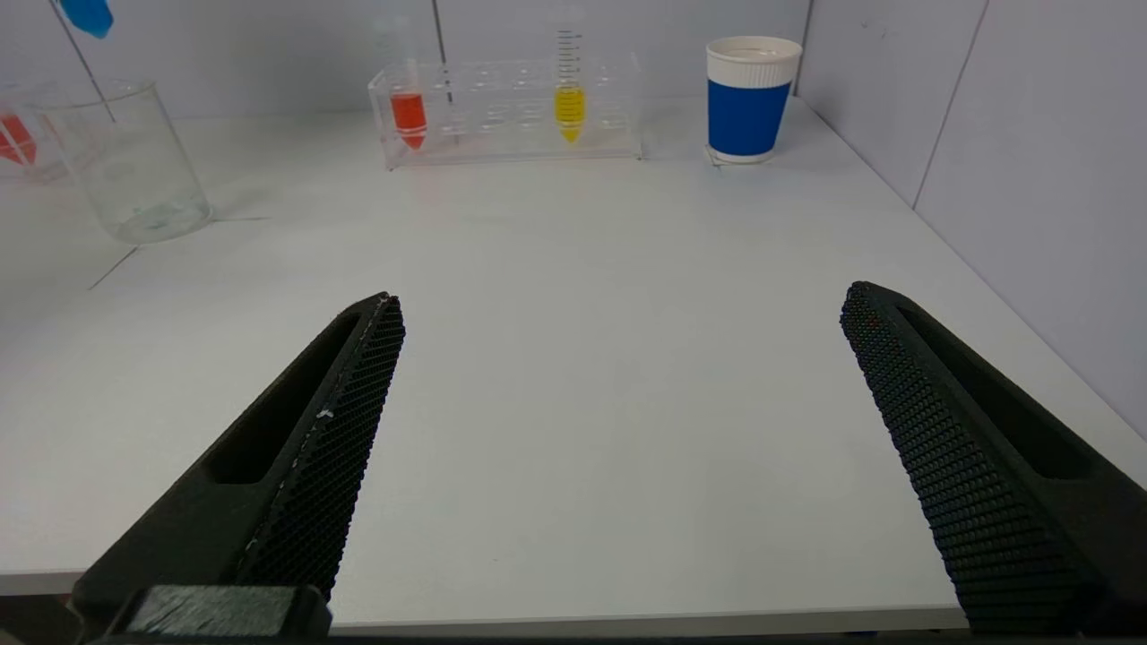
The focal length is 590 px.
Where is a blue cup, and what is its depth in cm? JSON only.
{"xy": [754, 61], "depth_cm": 45.4}
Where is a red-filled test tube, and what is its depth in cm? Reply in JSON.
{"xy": [408, 108], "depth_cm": 51.6}
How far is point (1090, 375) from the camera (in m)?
0.293
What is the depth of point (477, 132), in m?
0.544
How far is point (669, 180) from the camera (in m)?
0.496
